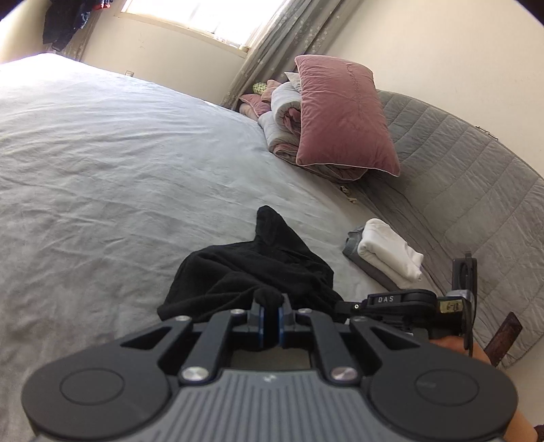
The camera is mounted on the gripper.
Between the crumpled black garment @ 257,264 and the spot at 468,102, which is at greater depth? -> spot at 468,102
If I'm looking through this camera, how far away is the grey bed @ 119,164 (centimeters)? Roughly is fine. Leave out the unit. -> 41
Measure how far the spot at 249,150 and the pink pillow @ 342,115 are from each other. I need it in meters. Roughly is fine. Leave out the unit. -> 0.38
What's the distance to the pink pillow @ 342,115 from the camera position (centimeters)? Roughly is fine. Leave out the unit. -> 85
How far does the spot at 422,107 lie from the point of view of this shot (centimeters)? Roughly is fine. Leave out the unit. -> 104
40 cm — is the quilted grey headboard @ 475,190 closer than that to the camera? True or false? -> False.
